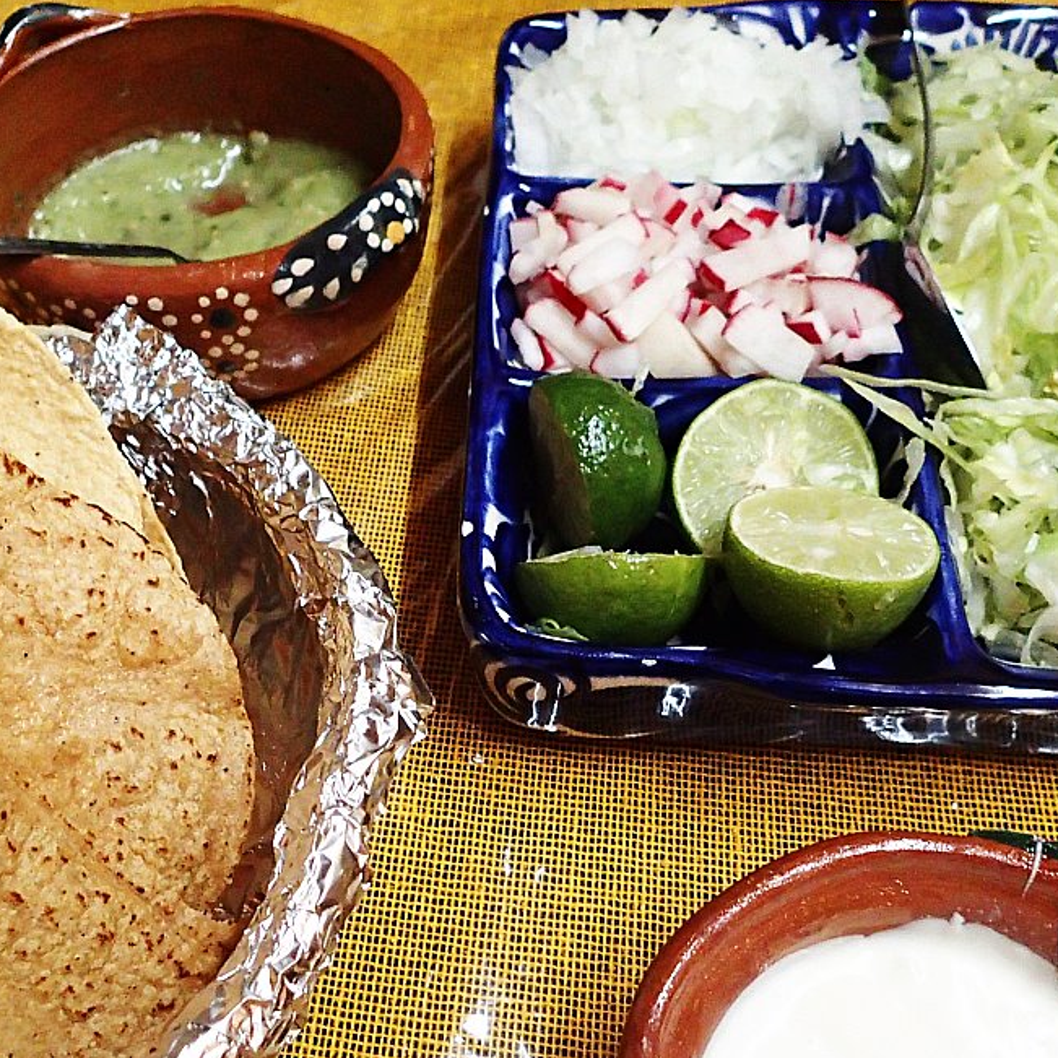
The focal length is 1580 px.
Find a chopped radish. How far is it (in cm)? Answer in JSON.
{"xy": [686, 285], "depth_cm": 42.3}
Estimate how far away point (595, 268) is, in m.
0.415
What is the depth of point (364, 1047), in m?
0.335
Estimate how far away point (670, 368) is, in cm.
41.8
